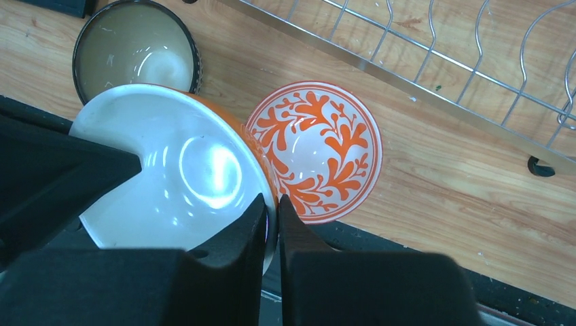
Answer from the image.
Give me the depth of the surface at (288, 93).
0.238m

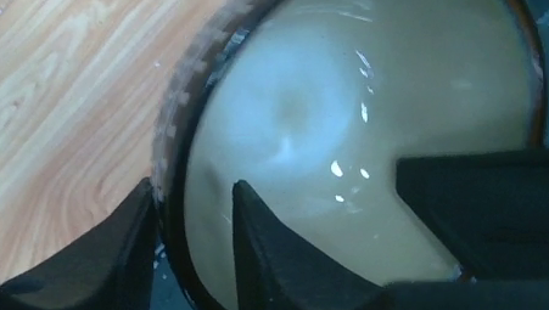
Give me the depth of the surface at (453, 169).
0.168m

